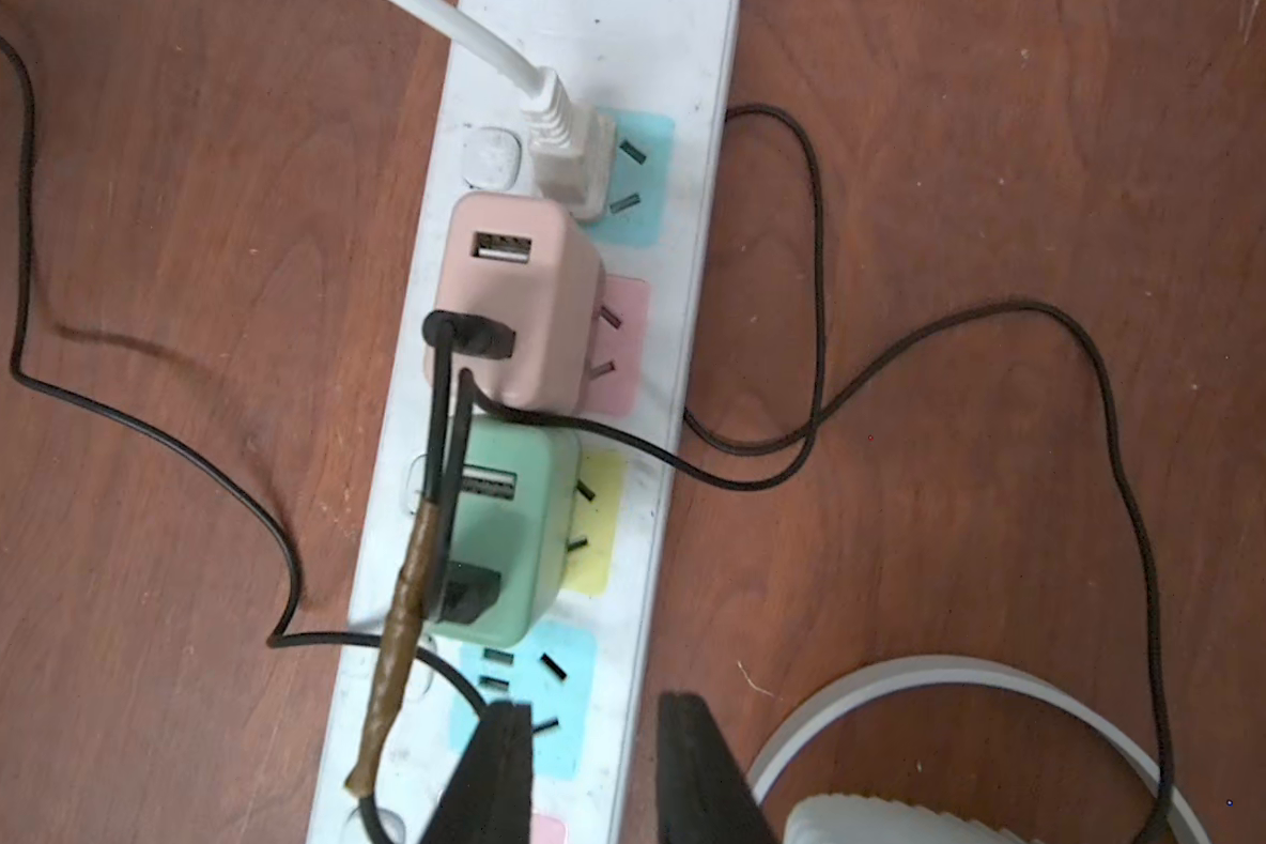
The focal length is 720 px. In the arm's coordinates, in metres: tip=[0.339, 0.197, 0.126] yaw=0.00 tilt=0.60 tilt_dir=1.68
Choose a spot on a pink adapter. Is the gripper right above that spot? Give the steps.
Pink adapter: pixel (523, 271)
Going straight down, the gripper lands at: (640, 608)
Gap right in the picture ≈ -0.022 m
Gap up in the picture ≈ 0.069 m
Picture right, in the arm's axes = (cos(yaw), sin(yaw)) = (cos(0.00), sin(0.00)) = (1.000, 0.000)
Picture up, in the arm's axes = (-sin(yaw), cos(yaw)) = (0.000, 1.000)
Move = gap right × picture right + gap up × picture up = -0.022 × (1.000, 0.000) + 0.069 × (0.000, 1.000) = (-0.022, 0.069) m
Target = tip + move = (0.339, 0.197) + (-0.022, 0.069) = (0.317, 0.266) m
Distance to move = √((-0.022)² + 0.069²) = 0.072 m
Lined up (within 0.02 m)? 0.072 ≥ 0.02, so no
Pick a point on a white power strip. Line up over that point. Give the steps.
White power strip: pixel (630, 20)
Going straight down, the gripper lands at: (640, 608)
Gap right in the picture ≈ -0.003 m
Gap up in the picture ≈ 0.143 m
Picture right, in the arm's axes = (cos(yaw), sin(yaw)) = (cos(0.00), sin(0.00)) = (1.000, 0.000)
Picture up, in the arm's axes = (-sin(yaw), cos(yaw)) = (0.000, 1.000)
Move = gap right × picture right + gap up × picture up = -0.003 × (1.000, 0.000) + 0.143 × (0.000, 1.000) = (-0.003, 0.143) m
Target = tip + move = (0.339, 0.197) + (-0.003, 0.143) = (0.336, 0.340) m
Distance to move = √((-0.003)² + 0.143²) = 0.143 m
Lined up before the move (within 0.02 m)? 0.143 ≥ 0.02, so no
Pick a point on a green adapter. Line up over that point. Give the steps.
Green adapter: pixel (509, 547)
Going straight down, the gripper lands at: (640, 608)
Gap right in the picture ≈ -0.023 m
Gap up in the picture ≈ 0.019 m
Picture right, in the arm's axes = (cos(yaw), sin(yaw)) = (cos(0.00), sin(0.00)) = (1.000, 0.000)
Picture up, in the arm's axes = (-sin(yaw), cos(yaw)) = (0.000, 1.000)
Move = gap right × picture right + gap up × picture up = -0.023 × (1.000, 0.000) + 0.019 × (0.000, 1.000) = (-0.023, 0.019) m
Target = tip + move = (0.339, 0.197) + (-0.023, 0.019) = (0.316, 0.216) m
Distance to move = √((-0.023)² + 0.019²) = 0.030 m
Lined up before the move (within 0.02 m)? 0.030 ≥ 0.02, so no
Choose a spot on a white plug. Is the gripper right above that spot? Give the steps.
White plug: pixel (573, 133)
Going straight down, the gripper lands at: (640, 608)
Gap right in the picture ≈ -0.015 m
Gap up in the picture ≈ 0.104 m
Picture right, in the arm's axes = (cos(yaw), sin(yaw)) = (cos(0.00), sin(0.00)) = (1.000, 0.000)
Picture up, in the arm's axes = (-sin(yaw), cos(yaw)) = (0.000, 1.000)
Move = gap right × picture right + gap up × picture up = -0.015 × (1.000, 0.000) + 0.104 × (0.000, 1.000) = (-0.015, 0.104) m
Target = tip + move = (0.339, 0.197) + (-0.015, 0.104) = (0.324, 0.301) m
Distance to move = √((-0.015)² + 0.104²) = 0.105 m
Lined up (within 0.02 m)? 0.105 ≥ 0.02, so no
